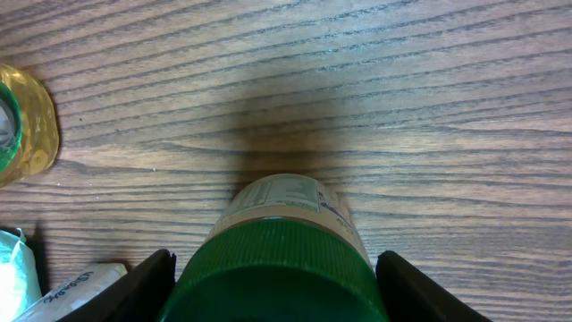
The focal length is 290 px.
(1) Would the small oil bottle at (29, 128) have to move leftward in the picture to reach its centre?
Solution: no
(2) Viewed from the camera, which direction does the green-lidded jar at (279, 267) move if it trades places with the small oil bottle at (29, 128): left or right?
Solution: left
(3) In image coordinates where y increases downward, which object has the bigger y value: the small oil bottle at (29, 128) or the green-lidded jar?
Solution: the green-lidded jar
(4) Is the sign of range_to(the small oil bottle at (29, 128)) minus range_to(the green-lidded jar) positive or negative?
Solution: positive
